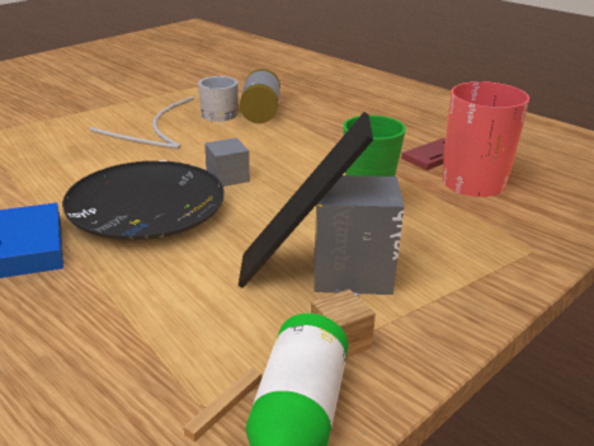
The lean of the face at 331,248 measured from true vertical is 0 deg.
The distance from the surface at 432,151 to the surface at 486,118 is 14.0 centimeters.
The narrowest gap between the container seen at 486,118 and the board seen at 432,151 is 1.8 centimeters.
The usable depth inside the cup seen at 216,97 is 4.7 centimeters.
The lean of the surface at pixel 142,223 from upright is 90 deg.
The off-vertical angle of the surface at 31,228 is 90 deg.
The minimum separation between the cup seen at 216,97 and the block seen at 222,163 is 15.3 centimeters.
